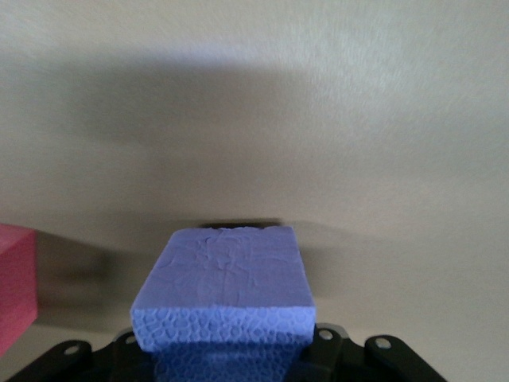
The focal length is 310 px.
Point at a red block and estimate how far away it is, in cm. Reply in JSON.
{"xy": [12, 286], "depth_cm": 15.3}
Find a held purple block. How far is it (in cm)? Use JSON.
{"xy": [222, 278], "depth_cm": 11.3}
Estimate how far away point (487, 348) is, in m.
0.193
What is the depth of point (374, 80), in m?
0.138
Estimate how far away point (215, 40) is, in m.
0.132
